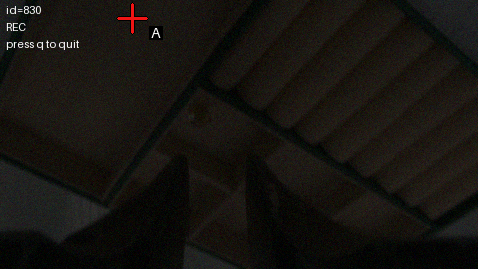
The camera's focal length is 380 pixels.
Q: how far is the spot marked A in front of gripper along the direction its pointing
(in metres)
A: 0.049
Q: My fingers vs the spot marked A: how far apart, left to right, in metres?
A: left: 0.033
